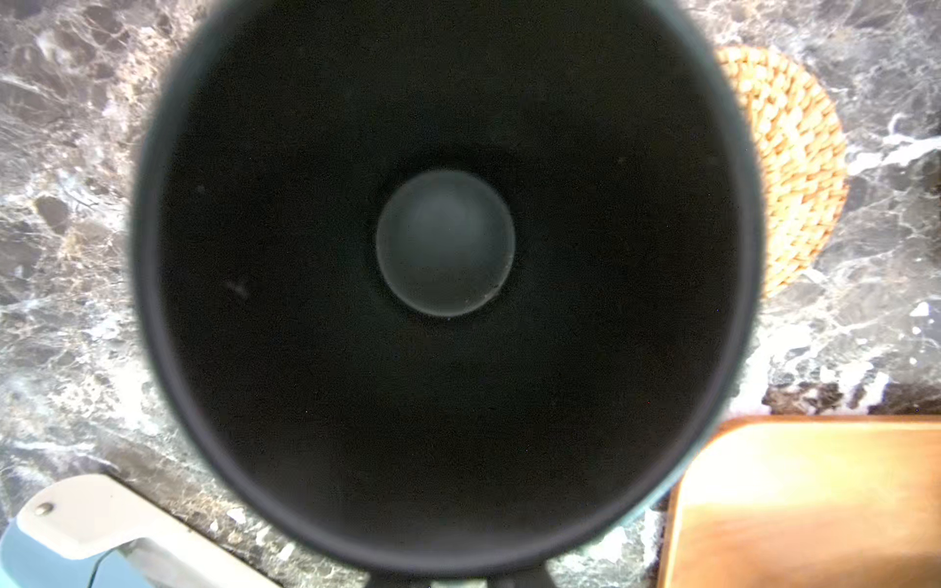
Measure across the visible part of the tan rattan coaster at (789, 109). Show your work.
Real span ~ 8.3 cm
Edge pixels: (771, 50), (813, 258)
Span in pixels = sqrt((813 - 771)**2 + (258 - 50)**2) = 212 px
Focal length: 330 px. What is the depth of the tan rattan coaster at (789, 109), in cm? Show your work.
Depth = focal length * real span / span in pixels = 330 * 8.3 / 212 = 12.9 cm
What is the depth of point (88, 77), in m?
0.144
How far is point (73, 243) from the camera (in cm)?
16.0
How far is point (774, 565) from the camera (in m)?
0.181
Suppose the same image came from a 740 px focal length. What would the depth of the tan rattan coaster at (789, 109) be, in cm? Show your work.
Depth = focal length * real span / span in pixels = 740 * 8.3 / 212 = 29.0 cm
